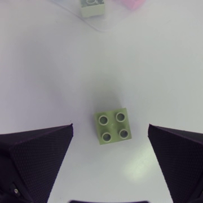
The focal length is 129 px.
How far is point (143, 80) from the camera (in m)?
0.149
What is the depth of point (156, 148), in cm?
8.9
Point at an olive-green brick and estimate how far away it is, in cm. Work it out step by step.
Pixel: (113, 127)
Edge pixels: (96, 129), (129, 123)
Apparent span = sqrt((129 - 96)**2 + (129 - 123)**2) = 34 px
Actual span ~ 3.1 cm
Distance from the camera = focal length * actual span / apparent span = 129 * 3.1 / 34 = 11.8 cm
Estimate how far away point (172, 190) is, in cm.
5.8
